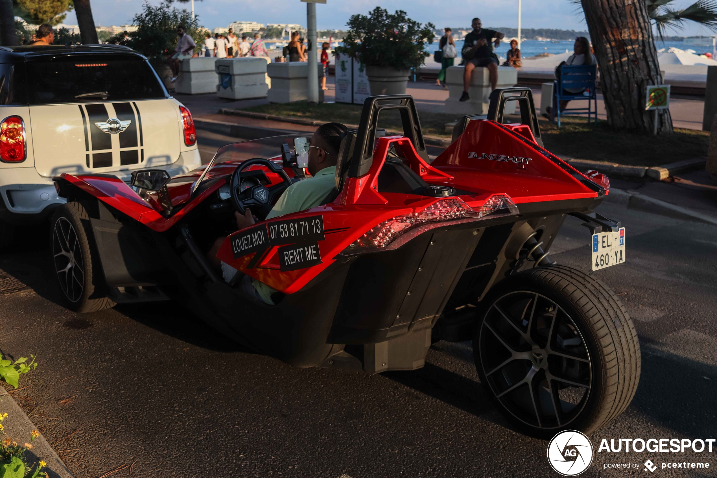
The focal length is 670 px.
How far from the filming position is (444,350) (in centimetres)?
402

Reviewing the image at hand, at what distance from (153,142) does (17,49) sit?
1.51 m

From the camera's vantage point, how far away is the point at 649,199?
25.5 ft

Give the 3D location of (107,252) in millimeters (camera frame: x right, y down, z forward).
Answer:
(-1529, 84, 4105)

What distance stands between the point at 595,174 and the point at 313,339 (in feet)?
4.91

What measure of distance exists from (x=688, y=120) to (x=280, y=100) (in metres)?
9.33

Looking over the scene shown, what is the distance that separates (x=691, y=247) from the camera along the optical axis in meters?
6.08

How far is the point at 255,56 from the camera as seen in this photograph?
2662 centimetres

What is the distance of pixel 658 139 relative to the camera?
10.7m

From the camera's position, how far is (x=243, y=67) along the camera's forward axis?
18.0 meters

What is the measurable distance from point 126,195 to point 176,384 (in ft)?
4.03

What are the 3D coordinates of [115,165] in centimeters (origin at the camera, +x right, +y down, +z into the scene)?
(-219, -66, 605)

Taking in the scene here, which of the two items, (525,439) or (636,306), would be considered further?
(636,306)

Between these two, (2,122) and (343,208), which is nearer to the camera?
(343,208)

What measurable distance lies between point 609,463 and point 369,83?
13315 mm

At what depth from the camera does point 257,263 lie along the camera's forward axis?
119 inches

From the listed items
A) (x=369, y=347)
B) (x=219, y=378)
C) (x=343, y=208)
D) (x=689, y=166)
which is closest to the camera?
(x=343, y=208)

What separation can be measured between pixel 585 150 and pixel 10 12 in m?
13.2

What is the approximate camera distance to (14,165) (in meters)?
5.55

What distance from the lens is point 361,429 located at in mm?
3143

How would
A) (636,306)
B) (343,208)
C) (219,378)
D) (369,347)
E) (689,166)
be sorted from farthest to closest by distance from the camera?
(689,166) > (636,306) > (219,378) > (369,347) > (343,208)

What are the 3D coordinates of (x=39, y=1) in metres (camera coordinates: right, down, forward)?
(-19.49, -14.48, 41.12)

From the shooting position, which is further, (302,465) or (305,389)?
(305,389)
